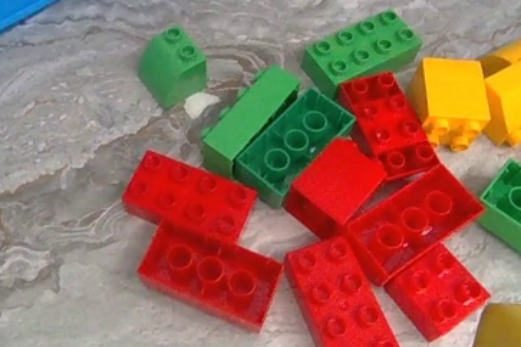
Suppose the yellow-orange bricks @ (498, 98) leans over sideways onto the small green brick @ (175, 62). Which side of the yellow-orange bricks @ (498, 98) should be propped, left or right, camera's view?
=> left
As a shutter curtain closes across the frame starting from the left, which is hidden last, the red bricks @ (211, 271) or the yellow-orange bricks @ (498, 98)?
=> the yellow-orange bricks
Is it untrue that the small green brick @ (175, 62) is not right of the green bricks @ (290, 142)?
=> no
